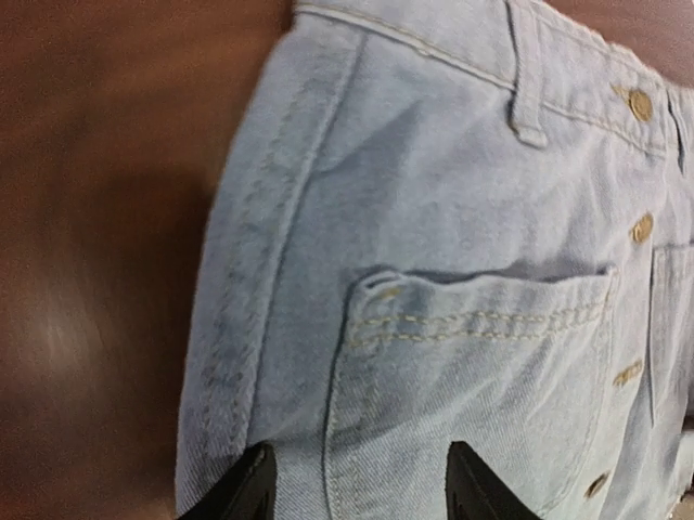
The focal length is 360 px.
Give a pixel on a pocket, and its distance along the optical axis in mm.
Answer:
(478, 358), 130 mm

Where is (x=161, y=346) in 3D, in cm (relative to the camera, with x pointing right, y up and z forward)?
(-5.0, -1.9, 8.4)

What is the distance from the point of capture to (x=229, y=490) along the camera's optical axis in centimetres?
6.5

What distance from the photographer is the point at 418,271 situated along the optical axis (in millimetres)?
121

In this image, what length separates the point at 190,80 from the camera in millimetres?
80

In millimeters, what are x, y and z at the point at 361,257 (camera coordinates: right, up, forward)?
(2, 4, 113)

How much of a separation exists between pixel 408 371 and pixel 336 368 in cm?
2.5

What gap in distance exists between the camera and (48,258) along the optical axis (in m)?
0.071

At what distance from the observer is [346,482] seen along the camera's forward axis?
108 mm

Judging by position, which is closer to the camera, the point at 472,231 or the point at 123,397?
the point at 123,397

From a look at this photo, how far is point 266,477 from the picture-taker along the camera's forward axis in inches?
3.25

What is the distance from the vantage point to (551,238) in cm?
14.5

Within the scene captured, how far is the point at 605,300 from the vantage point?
0.164m

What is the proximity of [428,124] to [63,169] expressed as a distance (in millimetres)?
115

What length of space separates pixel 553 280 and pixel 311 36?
0.137 meters

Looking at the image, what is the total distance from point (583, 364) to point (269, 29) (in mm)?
200

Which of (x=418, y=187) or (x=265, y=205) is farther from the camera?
(x=418, y=187)
